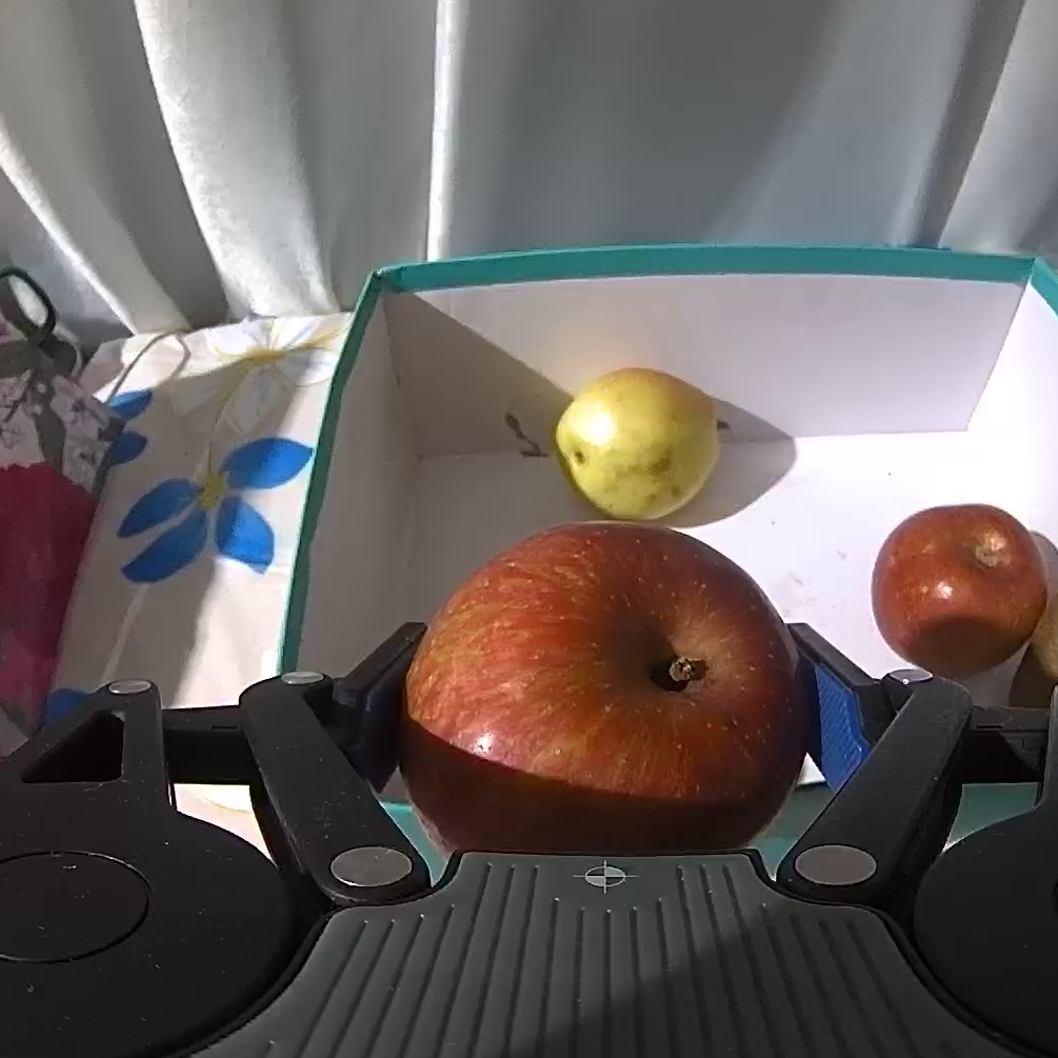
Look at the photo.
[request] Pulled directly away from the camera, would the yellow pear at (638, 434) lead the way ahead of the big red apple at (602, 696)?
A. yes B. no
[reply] A. yes
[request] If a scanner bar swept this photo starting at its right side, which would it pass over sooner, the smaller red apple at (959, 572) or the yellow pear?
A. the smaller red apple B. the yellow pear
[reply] A. the smaller red apple
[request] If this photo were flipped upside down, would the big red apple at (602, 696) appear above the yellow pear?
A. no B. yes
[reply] B. yes
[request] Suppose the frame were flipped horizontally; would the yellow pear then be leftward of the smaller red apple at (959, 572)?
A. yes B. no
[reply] B. no
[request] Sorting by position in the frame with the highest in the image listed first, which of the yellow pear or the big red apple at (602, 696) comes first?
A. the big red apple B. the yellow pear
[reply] B. the yellow pear
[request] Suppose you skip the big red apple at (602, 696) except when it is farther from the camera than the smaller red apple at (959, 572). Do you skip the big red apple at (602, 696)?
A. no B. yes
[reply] B. yes
